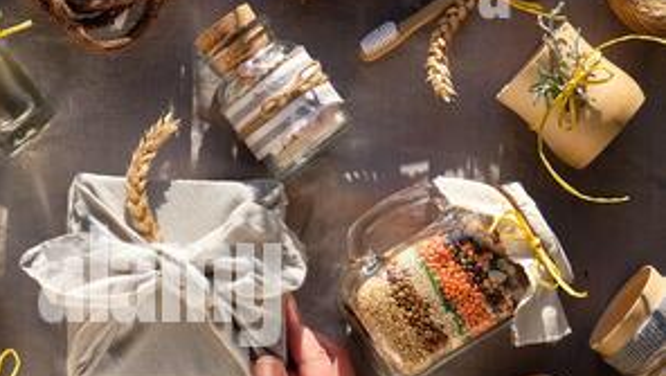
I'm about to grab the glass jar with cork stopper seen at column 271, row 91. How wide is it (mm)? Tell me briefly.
Around 68 mm, I'd say.
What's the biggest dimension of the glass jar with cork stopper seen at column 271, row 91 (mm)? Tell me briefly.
105 mm or so.
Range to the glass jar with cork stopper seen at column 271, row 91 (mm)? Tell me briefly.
Depth: 1196 mm.
